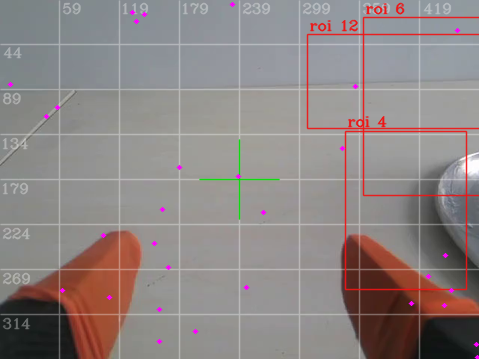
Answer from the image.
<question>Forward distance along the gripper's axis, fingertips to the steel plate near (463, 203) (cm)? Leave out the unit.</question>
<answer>22.9</answer>
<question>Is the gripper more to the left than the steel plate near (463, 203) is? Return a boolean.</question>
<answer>true</answer>
